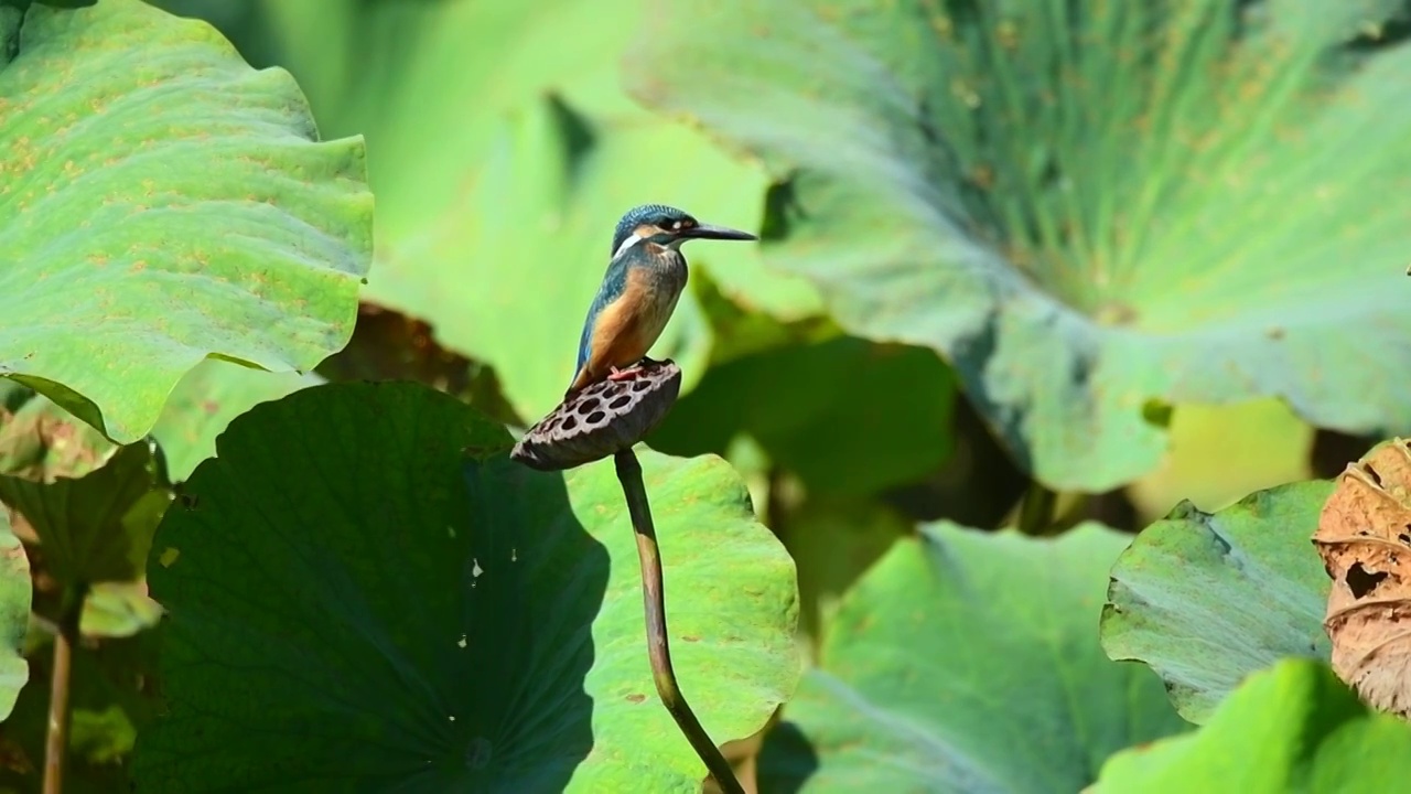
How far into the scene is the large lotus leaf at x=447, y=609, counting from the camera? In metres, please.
Its depth is about 1.682m.
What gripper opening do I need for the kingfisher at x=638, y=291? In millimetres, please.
44mm or so.
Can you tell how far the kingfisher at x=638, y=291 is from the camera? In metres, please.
The depth is 1.399m.
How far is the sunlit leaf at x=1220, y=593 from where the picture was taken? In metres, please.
Maybe 1.543m.
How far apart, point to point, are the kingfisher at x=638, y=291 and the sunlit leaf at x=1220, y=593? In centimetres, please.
Estimated: 42.7cm.
